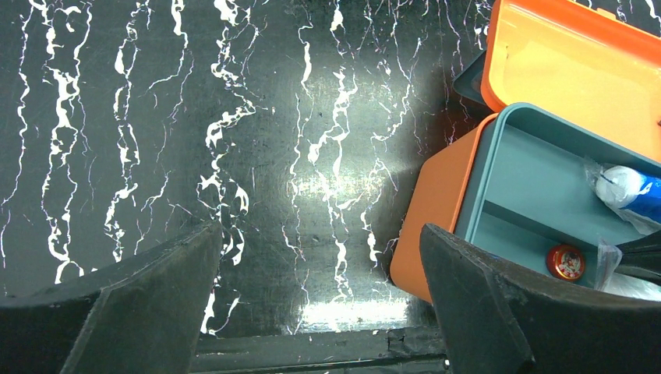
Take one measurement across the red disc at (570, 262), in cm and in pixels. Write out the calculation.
Real size: about 2.9 cm
Endpoints: (546, 262), (584, 262)
Size in pixels = 584 - 546 = 38 px
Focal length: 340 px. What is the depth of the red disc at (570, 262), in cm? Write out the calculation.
Depth = focal length * real size / size in pixels = 340 * 2.9 / 38 = 25.9 cm
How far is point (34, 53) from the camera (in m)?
0.344
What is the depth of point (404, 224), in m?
0.351
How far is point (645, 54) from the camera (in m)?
0.344
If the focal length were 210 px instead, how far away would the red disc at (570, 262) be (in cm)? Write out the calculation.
Depth = focal length * real size / size in pixels = 210 * 2.9 / 38 = 16.0 cm
